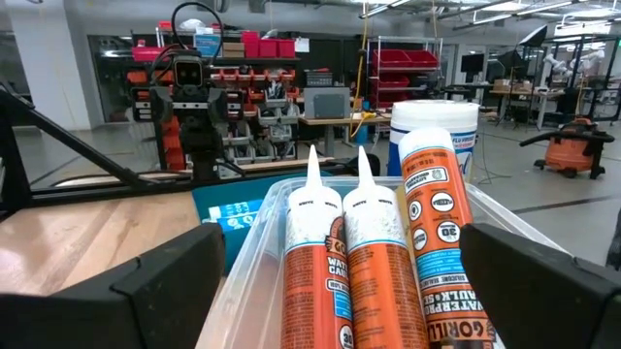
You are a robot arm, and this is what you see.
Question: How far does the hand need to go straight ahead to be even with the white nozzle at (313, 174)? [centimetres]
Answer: 16.7cm.

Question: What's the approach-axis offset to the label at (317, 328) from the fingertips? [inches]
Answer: 2.1in.

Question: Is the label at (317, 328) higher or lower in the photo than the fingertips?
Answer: Lower.

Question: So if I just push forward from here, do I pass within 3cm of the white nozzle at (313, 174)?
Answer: Nope.

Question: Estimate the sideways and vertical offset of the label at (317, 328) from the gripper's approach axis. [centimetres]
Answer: Left: 0.7cm, then down: 10.1cm.

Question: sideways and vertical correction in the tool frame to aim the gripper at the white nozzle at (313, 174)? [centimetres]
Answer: Left: 0.9cm, then down: 4.1cm.

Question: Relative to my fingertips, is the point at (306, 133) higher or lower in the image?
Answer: Higher.

